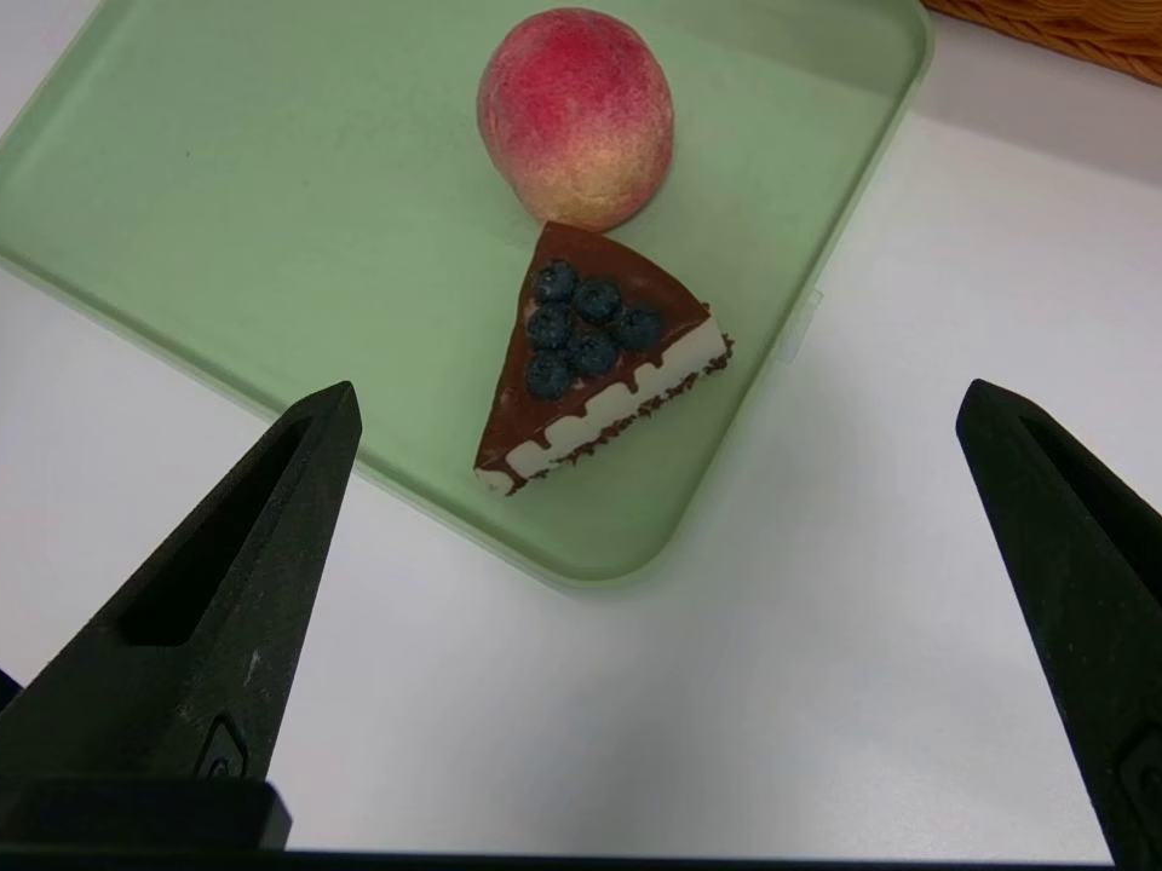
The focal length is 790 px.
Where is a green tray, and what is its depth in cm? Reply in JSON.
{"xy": [240, 189], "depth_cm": 35.5}
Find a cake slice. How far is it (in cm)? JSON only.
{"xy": [616, 340], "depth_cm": 25.2}
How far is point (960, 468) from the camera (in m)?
0.269
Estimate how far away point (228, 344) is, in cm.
33.5
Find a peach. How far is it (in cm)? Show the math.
Pixel: (574, 107)
Endpoints: (500, 172), (657, 61)
Span in pixels = sqrt((657 - 500)^2 + (172 - 61)^2) = 192 px
Real span ≈ 6.6 cm
Distance from the camera = focal length * real span / span in pixels = 790 * 6.6 / 192 = 27.2 cm
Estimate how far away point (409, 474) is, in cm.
30.3
